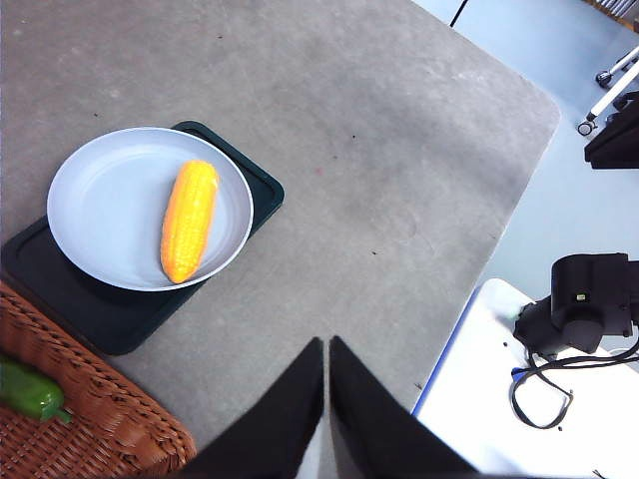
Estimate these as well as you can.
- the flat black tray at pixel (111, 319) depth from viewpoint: 43.6 cm
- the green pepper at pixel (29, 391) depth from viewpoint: 35.3 cm
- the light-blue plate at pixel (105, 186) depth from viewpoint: 50.5 cm
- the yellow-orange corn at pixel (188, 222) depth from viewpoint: 47.0 cm
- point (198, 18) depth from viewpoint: 68.9 cm
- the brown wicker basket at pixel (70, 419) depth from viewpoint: 38.0 cm
